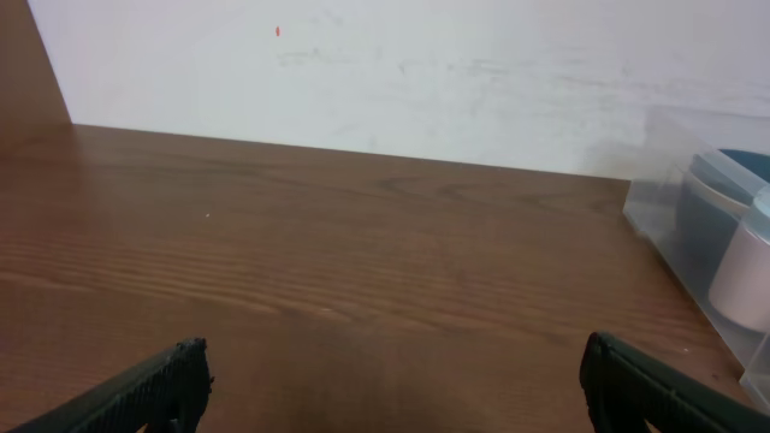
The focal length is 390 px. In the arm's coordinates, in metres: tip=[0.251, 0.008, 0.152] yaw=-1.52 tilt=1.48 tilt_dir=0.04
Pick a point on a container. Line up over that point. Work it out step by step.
Container: pixel (696, 208)
Where the gripper would land: below the image
Offset right in the image: about 0.323 m
Offset up in the image: about 0.275 m
Image right, in the arm's axes = (cos(yaw), sin(yaw)) = (cos(-1.52), sin(-1.52)) = (0.051, -0.999)
Image up, in the arm's axes = (-sin(yaw), cos(yaw)) = (0.999, 0.051)
Move = offset right * image right + offset up * image up = 0.323 * (0.051, -0.999) + 0.275 * (0.999, 0.051) = (0.291, -0.309) m
New position = tip + move = (0.251, 0.008) + (0.291, -0.309) = (0.542, -0.301) m
Distance to move = sqrt(0.291^2 + (-0.309)^2) = 0.424 m
Lined up before the move (within 0.02 m)? 0.424 >= 0.02, so no
